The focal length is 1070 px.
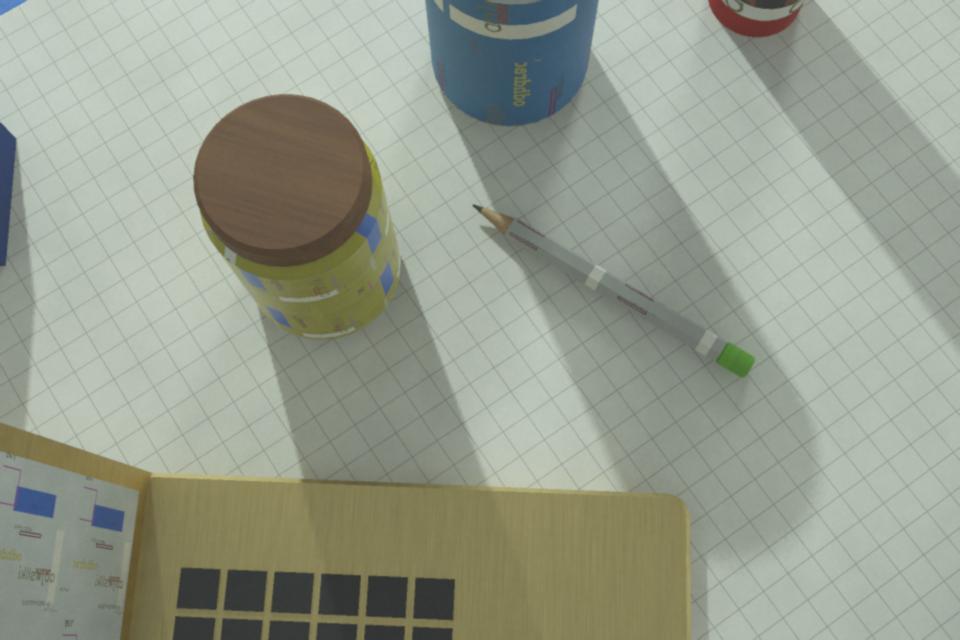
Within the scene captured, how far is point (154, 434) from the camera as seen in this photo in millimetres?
461

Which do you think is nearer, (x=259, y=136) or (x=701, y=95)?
(x=259, y=136)

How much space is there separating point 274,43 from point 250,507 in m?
0.222

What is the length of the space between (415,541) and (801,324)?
0.193 meters

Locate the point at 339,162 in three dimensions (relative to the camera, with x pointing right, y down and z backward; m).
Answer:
(-0.049, -0.055, -0.377)

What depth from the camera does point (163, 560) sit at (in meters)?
0.434

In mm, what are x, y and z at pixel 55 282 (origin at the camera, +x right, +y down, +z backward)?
(-191, -17, -480)

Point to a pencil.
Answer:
(622, 293)

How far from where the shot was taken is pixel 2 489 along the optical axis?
1.118 feet

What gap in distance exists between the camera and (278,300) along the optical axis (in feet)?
1.356

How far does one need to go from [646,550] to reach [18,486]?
23.7 cm

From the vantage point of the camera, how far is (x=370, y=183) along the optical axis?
0.382m

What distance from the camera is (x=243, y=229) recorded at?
0.370m

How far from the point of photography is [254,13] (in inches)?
20.36

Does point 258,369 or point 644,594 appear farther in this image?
point 258,369

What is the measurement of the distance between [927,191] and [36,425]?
410 mm

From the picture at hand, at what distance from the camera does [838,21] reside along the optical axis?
0.512 meters

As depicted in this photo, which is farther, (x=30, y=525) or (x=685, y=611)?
(x=685, y=611)
